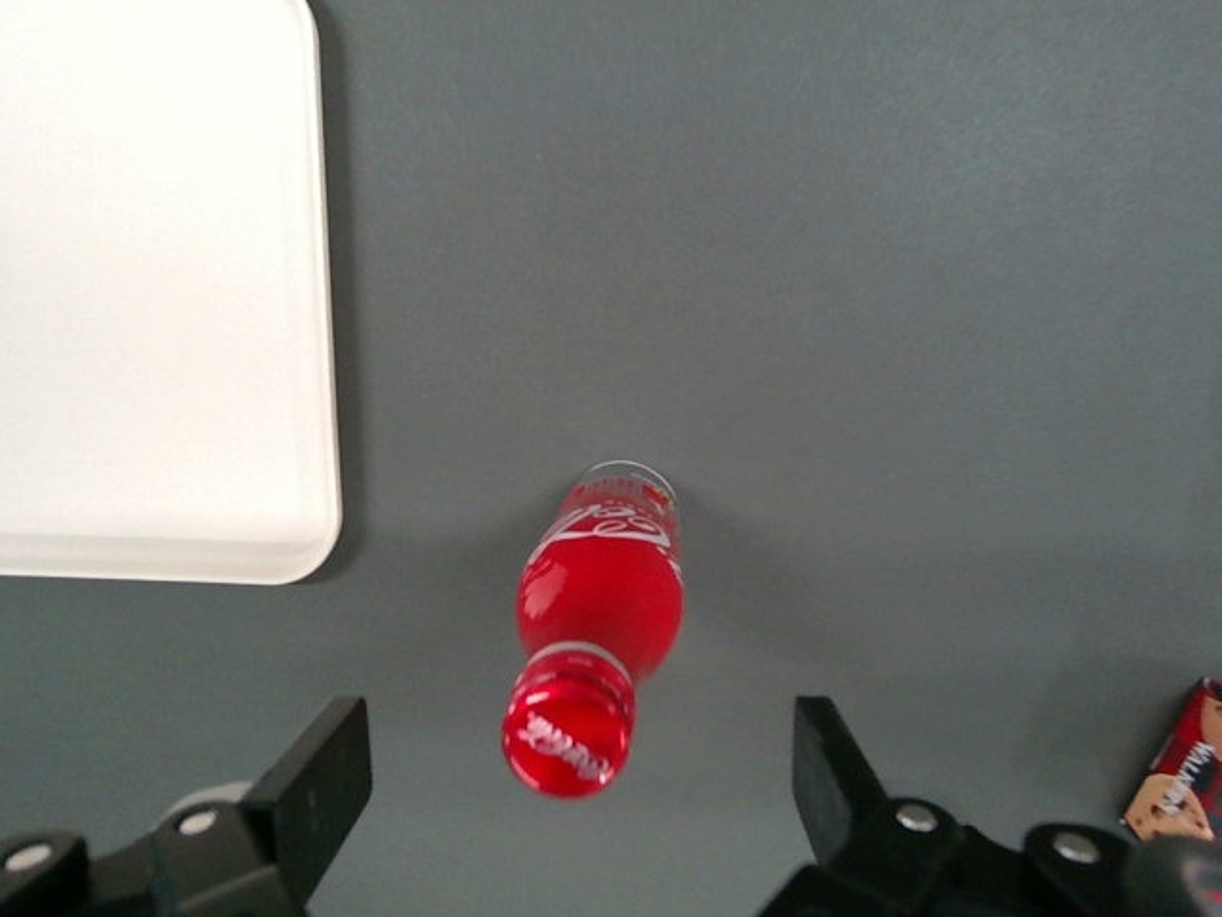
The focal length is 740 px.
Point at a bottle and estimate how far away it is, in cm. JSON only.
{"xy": [600, 591], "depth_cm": 20.2}
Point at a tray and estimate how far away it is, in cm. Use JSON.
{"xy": [172, 453], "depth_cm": 33.5}
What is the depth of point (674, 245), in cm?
31.1
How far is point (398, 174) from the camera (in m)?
0.31
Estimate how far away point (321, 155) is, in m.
0.31
